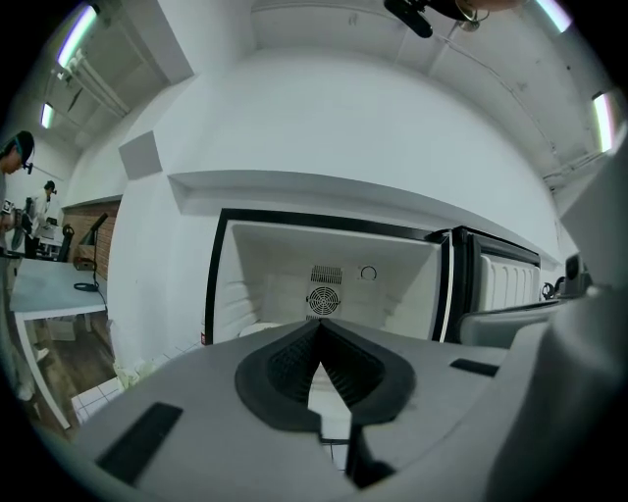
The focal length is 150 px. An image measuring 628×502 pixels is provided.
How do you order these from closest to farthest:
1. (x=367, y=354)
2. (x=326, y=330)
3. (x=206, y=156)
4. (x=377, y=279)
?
1. (x=367, y=354)
2. (x=326, y=330)
3. (x=377, y=279)
4. (x=206, y=156)

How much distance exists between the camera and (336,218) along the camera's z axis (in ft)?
0.73

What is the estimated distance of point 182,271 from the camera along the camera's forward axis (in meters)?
0.58

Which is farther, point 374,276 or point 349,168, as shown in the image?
point 349,168

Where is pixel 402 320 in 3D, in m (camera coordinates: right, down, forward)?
(0.187, 0.153, 0.275)

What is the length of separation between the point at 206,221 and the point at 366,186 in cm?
72.3

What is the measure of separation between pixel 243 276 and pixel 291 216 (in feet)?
0.55

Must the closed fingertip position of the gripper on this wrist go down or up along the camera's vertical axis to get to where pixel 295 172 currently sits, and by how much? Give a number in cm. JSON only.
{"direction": "up", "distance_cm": 32.0}

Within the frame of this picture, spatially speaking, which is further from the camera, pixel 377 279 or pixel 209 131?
pixel 209 131

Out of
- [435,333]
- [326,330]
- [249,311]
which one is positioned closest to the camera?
[326,330]

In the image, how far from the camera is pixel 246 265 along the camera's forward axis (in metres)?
0.30

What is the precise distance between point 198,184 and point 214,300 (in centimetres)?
67.1

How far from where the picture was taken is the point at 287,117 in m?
0.51

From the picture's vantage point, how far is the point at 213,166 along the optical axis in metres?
0.47

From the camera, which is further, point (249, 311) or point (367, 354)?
point (249, 311)

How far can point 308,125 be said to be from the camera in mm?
501

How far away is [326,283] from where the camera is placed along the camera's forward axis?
1.340 ft

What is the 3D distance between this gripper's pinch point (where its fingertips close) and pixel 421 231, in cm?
20.7

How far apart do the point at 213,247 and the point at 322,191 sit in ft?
1.57

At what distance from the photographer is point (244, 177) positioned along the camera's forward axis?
529 mm

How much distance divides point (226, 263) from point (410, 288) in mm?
357

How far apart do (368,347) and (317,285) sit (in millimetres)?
348

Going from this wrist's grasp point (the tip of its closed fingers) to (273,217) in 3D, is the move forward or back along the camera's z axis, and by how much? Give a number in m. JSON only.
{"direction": "forward", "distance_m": 0.120}

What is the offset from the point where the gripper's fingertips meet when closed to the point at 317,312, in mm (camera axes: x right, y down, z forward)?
(-4, 123, 284)

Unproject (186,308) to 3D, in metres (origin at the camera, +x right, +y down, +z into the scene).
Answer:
(-0.623, 0.287, 0.553)

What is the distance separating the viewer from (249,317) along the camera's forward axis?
0.32 metres

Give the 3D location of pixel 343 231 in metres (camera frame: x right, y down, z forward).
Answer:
(0.042, -0.026, 0.217)
